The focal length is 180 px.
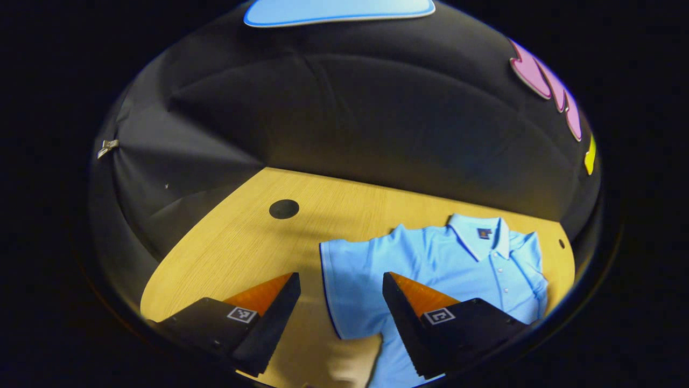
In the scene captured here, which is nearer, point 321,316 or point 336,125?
point 321,316

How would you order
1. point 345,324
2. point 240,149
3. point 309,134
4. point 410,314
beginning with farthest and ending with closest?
point 240,149 > point 309,134 > point 345,324 > point 410,314

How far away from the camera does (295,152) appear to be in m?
0.301

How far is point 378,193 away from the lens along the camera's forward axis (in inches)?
12.36

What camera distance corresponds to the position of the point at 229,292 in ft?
0.454

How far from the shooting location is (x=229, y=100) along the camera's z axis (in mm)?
198

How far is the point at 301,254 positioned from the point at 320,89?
244mm

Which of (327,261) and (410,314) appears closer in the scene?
(410,314)

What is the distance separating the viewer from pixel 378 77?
0.159 meters

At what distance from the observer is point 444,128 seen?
0.197m

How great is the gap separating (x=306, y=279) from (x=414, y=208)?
0.711ft

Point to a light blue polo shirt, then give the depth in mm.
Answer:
(457,269), 201 mm

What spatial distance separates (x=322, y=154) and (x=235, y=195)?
18.6cm

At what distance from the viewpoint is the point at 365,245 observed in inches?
9.12

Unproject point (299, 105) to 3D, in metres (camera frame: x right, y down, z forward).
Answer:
(-0.071, -0.151, 0.212)

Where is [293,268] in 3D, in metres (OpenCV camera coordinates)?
(-0.066, 0.096, 0.187)

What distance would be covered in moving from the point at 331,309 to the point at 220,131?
0.394 m

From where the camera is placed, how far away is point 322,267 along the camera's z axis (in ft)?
0.650

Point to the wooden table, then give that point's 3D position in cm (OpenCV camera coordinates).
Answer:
(232, 248), at (-15.8, 7.8, 19.0)
